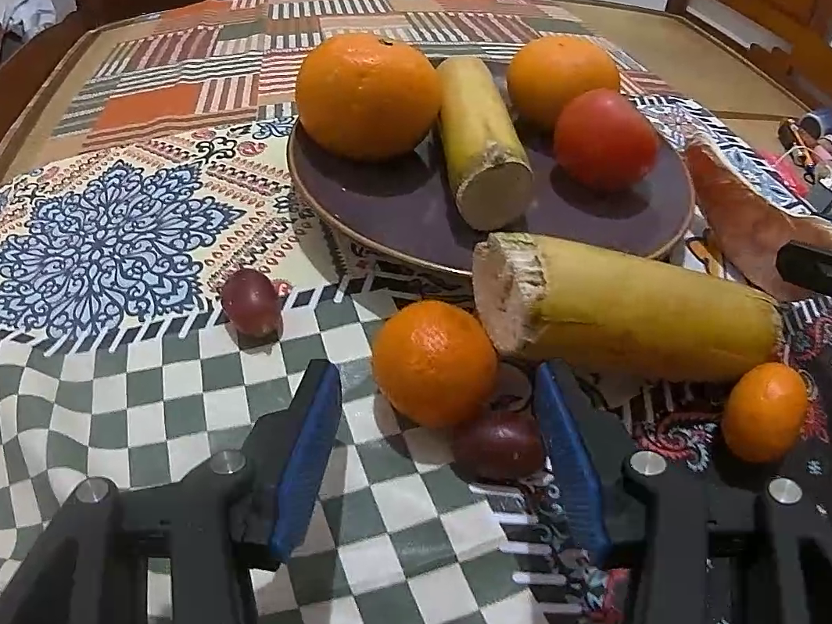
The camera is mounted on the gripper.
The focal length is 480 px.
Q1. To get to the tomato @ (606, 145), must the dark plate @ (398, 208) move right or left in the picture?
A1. Right.

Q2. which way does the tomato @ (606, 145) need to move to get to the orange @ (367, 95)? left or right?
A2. Left.

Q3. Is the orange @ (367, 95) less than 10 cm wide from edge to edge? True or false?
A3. True.

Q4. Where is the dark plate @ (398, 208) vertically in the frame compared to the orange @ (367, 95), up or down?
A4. Down.

